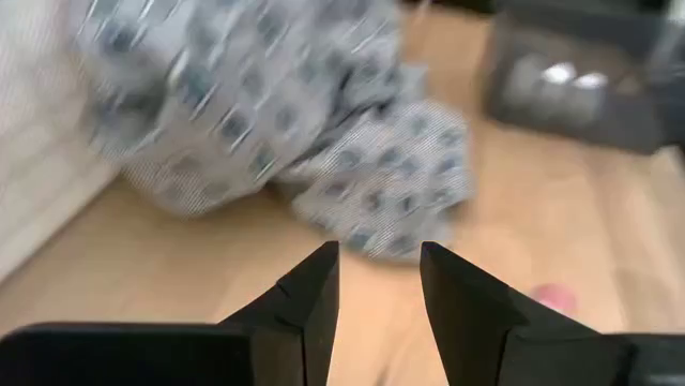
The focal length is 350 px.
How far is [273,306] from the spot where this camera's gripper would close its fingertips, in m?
0.050

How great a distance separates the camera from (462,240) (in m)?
0.236

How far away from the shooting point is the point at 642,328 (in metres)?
0.202

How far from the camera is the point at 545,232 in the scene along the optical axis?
9.74 inches

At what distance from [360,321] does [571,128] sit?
0.254 metres

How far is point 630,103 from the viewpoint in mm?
275

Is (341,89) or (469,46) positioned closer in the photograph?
(341,89)

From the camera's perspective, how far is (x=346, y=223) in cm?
22.1

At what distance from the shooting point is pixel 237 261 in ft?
0.729

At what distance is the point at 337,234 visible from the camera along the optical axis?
22.4 centimetres

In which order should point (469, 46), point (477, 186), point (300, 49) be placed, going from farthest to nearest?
point (469, 46) > point (477, 186) > point (300, 49)

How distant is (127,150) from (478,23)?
513 millimetres

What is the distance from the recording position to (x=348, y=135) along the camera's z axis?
0.217 m

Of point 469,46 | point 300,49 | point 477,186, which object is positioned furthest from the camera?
point 469,46

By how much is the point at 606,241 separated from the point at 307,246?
0.212 metres

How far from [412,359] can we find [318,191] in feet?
0.366

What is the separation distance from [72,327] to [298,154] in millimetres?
164

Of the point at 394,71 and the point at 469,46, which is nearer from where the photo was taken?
the point at 394,71

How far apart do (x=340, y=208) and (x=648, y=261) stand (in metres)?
0.215

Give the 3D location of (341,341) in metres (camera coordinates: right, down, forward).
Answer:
(-0.002, 0.081, 0.194)

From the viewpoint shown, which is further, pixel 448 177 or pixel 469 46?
pixel 469 46

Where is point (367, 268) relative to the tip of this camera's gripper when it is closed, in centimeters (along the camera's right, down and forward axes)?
(0.4, 2.7, 11.2)

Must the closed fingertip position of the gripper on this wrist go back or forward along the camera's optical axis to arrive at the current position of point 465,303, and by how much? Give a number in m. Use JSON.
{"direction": "back", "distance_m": 0.037}

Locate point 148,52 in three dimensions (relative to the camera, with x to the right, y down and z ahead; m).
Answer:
(-0.087, -0.064, 0.152)

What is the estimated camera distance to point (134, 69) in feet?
0.509

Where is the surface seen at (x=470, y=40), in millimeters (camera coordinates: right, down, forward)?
(168, -210, 464)

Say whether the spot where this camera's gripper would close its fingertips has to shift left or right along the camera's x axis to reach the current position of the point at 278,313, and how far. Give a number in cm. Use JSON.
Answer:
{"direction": "left", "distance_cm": 2.2}
